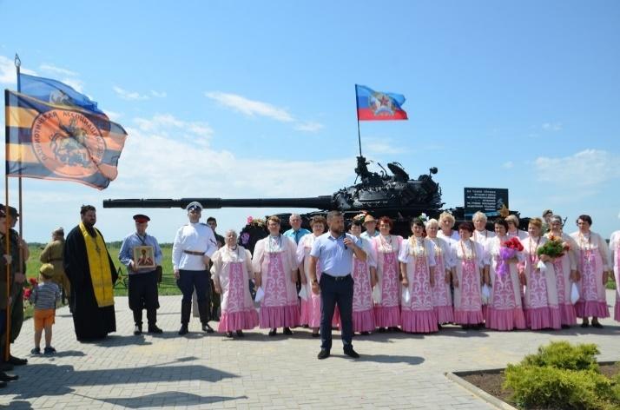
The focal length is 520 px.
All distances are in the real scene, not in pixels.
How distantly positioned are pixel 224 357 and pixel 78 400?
6.80 ft

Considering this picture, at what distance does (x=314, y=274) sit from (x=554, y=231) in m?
4.60

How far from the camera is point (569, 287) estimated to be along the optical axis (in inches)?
346

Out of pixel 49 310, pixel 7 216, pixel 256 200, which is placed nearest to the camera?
pixel 7 216

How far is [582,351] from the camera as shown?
5.19 m

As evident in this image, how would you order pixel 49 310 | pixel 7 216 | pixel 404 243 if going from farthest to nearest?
pixel 404 243 → pixel 49 310 → pixel 7 216

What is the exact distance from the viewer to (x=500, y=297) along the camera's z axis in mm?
8461

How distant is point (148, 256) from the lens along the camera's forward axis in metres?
8.81

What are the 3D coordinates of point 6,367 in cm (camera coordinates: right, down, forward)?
(-356, 191, 607)

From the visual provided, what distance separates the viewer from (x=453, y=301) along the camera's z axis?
28.6 feet

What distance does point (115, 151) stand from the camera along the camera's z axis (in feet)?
22.9

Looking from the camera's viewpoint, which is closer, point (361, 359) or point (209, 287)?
point (361, 359)

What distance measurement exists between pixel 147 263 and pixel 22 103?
350 cm

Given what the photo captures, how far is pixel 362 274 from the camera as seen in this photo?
8.31 metres

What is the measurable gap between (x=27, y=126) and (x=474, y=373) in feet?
19.2

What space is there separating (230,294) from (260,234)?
5.21m

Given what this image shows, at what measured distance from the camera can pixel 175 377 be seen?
5.71 m

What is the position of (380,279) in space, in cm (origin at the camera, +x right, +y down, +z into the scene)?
(117, 122, 852)

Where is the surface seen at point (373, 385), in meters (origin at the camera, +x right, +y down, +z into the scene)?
(0.65, 1.83, 5.25)

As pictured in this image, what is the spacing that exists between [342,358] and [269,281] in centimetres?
229

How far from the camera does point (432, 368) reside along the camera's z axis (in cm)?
589

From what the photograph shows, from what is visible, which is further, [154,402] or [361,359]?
[361,359]

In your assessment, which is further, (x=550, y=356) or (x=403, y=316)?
(x=403, y=316)
